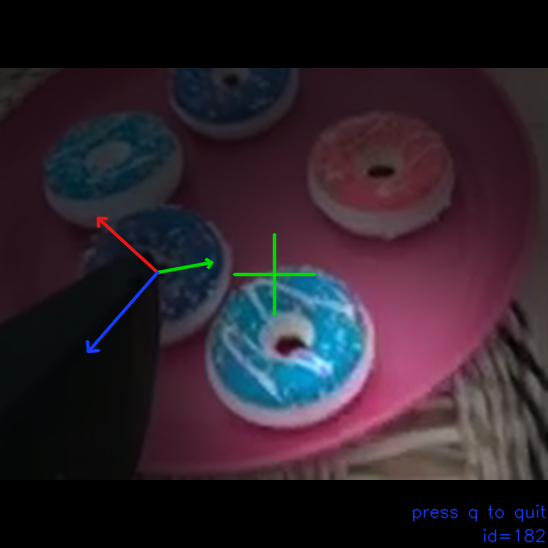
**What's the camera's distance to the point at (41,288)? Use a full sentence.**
The distance from the camera to the point at (41,288) is 31.7 cm.

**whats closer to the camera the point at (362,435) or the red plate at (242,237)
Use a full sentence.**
Looking at the point at (362,435) and the red plate at (242,237), what sits nearer the lens is the point at (362,435).

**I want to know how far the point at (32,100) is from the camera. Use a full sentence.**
The point at (32,100) lies at roughly 35.1 cm from the camera.

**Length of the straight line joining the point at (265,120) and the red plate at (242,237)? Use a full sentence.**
The segment joining the point at (265,120) and the red plate at (242,237) has a length of 4.9 cm.

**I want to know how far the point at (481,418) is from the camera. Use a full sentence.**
The distance from the camera to the point at (481,418) comes out to 27.6 cm.

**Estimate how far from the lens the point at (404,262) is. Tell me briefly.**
The point at (404,262) is at a depth of 30.1 cm.

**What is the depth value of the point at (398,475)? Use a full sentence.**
The distance from the camera to the point at (398,475) is 27.0 cm.

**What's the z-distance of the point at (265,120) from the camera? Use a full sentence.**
The camera is separated from the point at (265,120) by 34.3 cm.

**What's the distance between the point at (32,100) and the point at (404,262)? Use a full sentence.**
Measured in 3D, the distance from the point at (32,100) to the point at (404,262) is 15.5 cm.

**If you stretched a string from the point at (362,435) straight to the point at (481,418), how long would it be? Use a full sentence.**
The distance of the point at (362,435) from the point at (481,418) is about 4.6 cm.

